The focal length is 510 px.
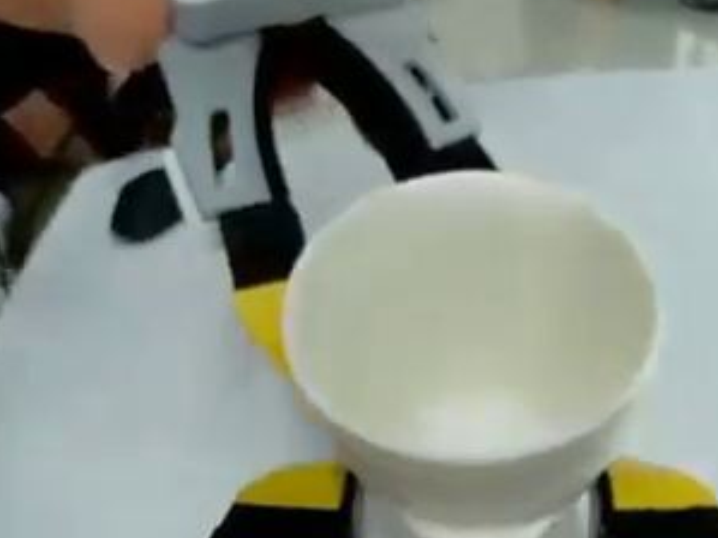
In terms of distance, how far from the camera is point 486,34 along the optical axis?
3.361 m

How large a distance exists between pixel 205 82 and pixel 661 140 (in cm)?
37.8

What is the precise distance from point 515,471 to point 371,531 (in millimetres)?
128

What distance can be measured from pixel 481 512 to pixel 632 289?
0.166ft

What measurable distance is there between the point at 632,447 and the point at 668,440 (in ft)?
0.055

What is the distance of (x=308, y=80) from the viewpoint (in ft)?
0.596

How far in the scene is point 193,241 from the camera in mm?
352

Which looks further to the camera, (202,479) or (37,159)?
(37,159)

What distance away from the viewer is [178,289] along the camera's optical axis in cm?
31.2

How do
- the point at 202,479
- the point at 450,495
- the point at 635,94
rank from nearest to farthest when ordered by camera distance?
the point at 450,495, the point at 202,479, the point at 635,94

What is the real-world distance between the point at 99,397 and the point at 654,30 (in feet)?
14.224

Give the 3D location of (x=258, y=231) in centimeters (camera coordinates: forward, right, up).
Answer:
(14.2, -2.9, 1.0)

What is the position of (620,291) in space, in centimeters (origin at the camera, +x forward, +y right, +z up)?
(9.1, 5.1, -0.5)

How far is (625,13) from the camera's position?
3.650m

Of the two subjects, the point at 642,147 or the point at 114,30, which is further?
the point at 642,147

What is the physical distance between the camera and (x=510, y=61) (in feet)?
9.427

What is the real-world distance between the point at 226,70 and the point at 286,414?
0.487 ft

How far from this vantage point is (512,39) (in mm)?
3235

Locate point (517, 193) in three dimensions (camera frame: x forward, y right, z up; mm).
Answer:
(106, 34, 17)

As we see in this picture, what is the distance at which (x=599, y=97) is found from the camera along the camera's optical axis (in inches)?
17.72

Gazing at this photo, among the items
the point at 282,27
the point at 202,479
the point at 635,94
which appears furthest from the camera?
the point at 635,94

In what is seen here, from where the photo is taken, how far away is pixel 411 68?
0.514ft
